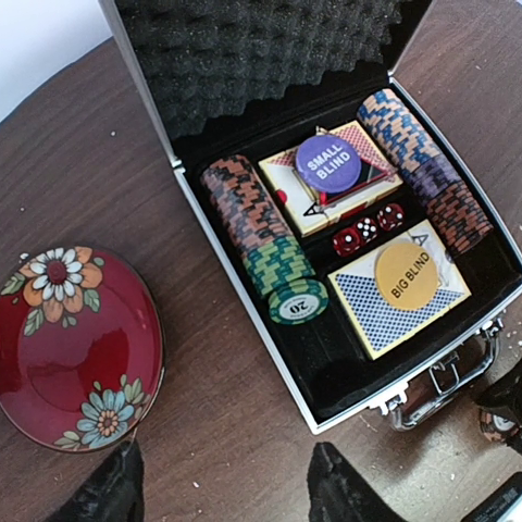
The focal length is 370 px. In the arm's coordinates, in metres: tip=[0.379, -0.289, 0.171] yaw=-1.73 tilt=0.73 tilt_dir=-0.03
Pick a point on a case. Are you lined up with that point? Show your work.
Case: pixel (328, 374)
Spot straight below the gripper: (250, 413)
Offset right in the image ≈ 0.054 m
Offset up in the image ≈ 0.026 m
Image right, in the arm's axes = (cos(yaw), sin(yaw)) = (cos(-1.73), sin(-1.73)) = (-0.159, -0.987)
Image up, in the arm's axes = (-sin(yaw), cos(yaw)) = (0.987, -0.159)
Move = offset right × image right + offset up × image up = 0.054 × (-0.159, -0.987) + 0.026 × (0.987, -0.159) = (0.017, -0.057) m
New position = tip + move = (0.379, -0.289) + (0.017, -0.057) = (0.396, -0.346) m
Length of the move = √(0.017² + (-0.057)²) = 0.059 m
Lined up (within 0.02 m)? 0.059 ≥ 0.02, so no
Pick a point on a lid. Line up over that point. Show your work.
Lid: pixel (225, 70)
Spot straight below the gripper: (250, 413)
Offset right in the image ≈ -0.006 m
Offset up in the image ≈ 0.194 m
Image right, in the arm's axes = (cos(yaw), sin(yaw)) = (cos(-1.73), sin(-1.73)) = (-0.159, -0.987)
Image up, in the arm's axes = (-sin(yaw), cos(yaw)) = (0.987, -0.159)
Move = offset right × image right + offset up × image up = -0.006 × (-0.159, -0.987) + 0.194 × (0.987, -0.159) = (0.192, -0.025) m
New position = tip + move = (0.379, -0.289) + (0.192, -0.025) = (0.571, -0.314) m
Length of the move = √(0.192² + (-0.025)²) = 0.194 m
Already lined up (within 0.02 m)? 0.194 ≥ 0.02, so no
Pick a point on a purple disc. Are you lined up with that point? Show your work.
Purple disc: pixel (328, 163)
Spot straight below the gripper: (250, 413)
Offset right in the image ≈ 0.060 m
Offset up in the image ≈ 0.166 m
Image right, in the arm's axes = (cos(yaw), sin(yaw)) = (cos(-1.73), sin(-1.73)) = (-0.159, -0.987)
Image up, in the arm's axes = (-sin(yaw), cos(yaw)) = (0.987, -0.159)
Move = offset right × image right + offset up × image up = 0.060 × (-0.159, -0.987) + 0.166 × (0.987, -0.159) = (0.154, -0.086) m
New position = tip + move = (0.379, -0.289) + (0.154, -0.086) = (0.533, -0.375) m
Length of the move = √(0.154² + (-0.086)²) = 0.176 m
Lined up (within 0.02 m)? 0.176 ≥ 0.02, so no
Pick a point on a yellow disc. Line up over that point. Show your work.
Yellow disc: pixel (406, 276)
Spot straight below the gripper: (250, 413)
Offset right in the image ≈ 0.108 m
Offset up in the image ≈ 0.086 m
Image right, in the arm's axes = (cos(yaw), sin(yaw)) = (cos(-1.73), sin(-1.73)) = (-0.159, -0.987)
Image up, in the arm's axes = (-sin(yaw), cos(yaw)) = (0.987, -0.159)
Move = offset right × image right + offset up × image up = 0.108 × (-0.159, -0.987) + 0.086 × (0.987, -0.159) = (0.068, -0.120) m
New position = tip + move = (0.379, -0.289) + (0.068, -0.120) = (0.447, -0.409) m
Length of the move = √(0.068² + (-0.120)²) = 0.138 m
Already lined up (within 0.02 m)? 0.138 ≥ 0.02, so no
